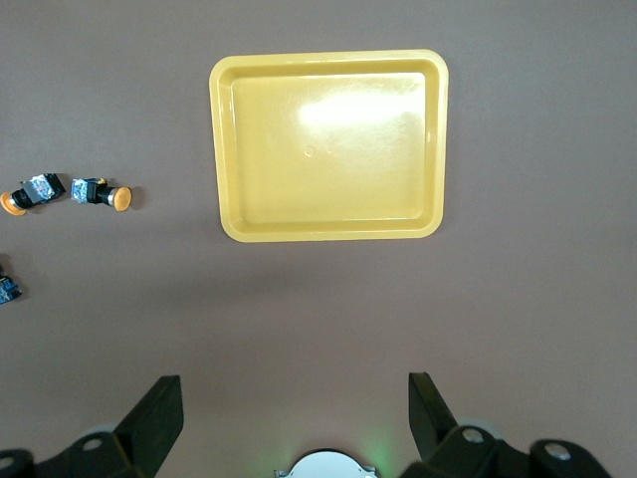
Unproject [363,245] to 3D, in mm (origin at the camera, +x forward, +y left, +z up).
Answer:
(610, -68, -8)

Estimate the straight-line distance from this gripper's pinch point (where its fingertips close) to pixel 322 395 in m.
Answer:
0.552

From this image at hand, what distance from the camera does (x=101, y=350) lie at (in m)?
0.662

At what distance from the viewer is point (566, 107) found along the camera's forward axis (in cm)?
55.6

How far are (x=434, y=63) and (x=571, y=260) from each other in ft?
1.237

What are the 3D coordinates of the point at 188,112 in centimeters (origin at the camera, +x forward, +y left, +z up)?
(56.9, 19.6, 19.1)

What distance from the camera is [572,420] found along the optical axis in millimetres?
676

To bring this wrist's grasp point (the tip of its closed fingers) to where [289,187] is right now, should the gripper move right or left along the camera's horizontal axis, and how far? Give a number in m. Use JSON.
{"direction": "left", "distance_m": 0.038}

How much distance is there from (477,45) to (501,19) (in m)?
0.045

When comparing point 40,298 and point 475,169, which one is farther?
point 40,298

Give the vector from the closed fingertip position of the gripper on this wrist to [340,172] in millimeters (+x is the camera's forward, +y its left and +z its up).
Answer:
(421, -41, 163)

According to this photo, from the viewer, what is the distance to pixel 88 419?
694 mm

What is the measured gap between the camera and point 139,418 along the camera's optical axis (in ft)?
0.384

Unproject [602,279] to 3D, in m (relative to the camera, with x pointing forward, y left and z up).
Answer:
(0.615, -0.454, -0.062)

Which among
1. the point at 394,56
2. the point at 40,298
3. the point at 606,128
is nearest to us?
the point at 394,56

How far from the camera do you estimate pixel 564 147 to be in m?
0.569

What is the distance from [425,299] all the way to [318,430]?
1.011ft

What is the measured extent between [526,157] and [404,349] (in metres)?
0.357

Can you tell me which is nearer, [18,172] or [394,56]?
[394,56]

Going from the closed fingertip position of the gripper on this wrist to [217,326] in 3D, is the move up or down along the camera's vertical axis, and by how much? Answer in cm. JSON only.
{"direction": "down", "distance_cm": 8.4}

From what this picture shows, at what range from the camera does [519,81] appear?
549 mm

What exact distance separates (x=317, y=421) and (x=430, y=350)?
24.0 cm

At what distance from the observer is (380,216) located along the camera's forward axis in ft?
1.970

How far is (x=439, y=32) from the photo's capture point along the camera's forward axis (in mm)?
537

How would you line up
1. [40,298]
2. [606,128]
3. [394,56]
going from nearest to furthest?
1. [394,56]
2. [606,128]
3. [40,298]

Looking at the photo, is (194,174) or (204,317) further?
(204,317)

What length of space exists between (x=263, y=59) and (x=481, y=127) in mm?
329
